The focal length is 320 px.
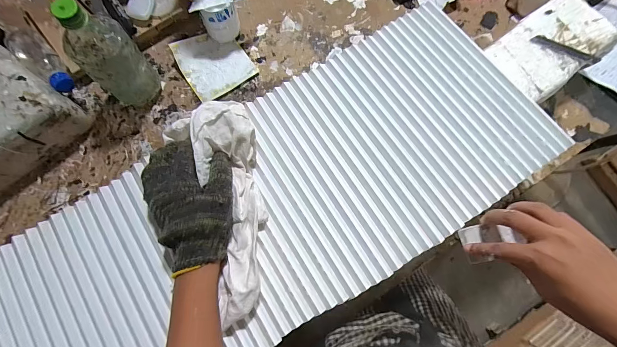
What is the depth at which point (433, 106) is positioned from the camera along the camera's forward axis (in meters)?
0.442

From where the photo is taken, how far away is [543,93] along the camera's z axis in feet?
1.488

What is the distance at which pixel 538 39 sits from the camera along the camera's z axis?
478 millimetres

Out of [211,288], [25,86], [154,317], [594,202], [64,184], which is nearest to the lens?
[211,288]

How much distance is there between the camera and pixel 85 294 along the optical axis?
371 millimetres

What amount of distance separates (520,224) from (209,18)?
51.0 cm

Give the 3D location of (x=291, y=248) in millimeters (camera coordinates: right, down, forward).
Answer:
(-21, 93, 395)

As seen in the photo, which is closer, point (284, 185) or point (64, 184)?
point (284, 185)

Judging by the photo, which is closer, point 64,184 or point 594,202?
point 64,184

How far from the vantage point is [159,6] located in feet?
1.732

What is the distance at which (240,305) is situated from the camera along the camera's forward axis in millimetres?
347

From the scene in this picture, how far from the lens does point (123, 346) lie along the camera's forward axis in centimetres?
36.2

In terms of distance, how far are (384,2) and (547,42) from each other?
281 millimetres

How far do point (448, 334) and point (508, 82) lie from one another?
363 mm

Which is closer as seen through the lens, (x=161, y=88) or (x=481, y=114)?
(x=481, y=114)

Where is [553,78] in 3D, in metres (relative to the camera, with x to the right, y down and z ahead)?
(0.353, -0.137, 0.456)

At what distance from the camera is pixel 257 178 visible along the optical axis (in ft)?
1.364

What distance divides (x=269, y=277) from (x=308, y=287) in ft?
0.161

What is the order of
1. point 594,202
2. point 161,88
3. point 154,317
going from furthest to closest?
point 594,202 > point 161,88 > point 154,317

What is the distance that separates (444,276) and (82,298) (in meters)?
1.196

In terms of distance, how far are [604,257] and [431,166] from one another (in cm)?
19.2

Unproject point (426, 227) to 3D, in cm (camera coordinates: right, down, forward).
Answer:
(14.9, 6.8, 40.1)

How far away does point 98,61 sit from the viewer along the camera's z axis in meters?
0.402
